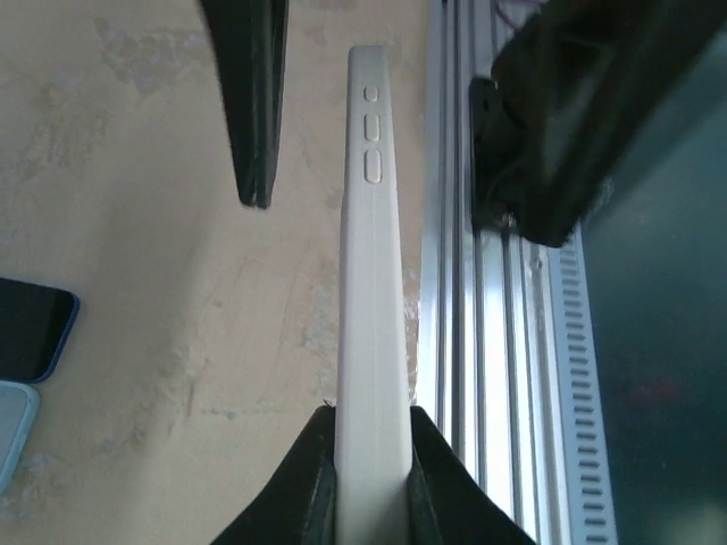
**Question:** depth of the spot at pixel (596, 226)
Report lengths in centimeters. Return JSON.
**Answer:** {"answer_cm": 47.1}

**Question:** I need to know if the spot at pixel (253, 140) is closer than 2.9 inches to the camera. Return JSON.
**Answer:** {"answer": false}

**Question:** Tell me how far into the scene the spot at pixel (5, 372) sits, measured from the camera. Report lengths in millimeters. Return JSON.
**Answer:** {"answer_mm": 312}

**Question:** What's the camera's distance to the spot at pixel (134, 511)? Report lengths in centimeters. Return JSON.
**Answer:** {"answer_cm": 30.2}

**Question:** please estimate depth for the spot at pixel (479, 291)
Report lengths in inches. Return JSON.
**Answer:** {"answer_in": 16.4}

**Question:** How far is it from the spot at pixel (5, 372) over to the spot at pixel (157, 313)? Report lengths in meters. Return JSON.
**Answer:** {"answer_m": 0.106}

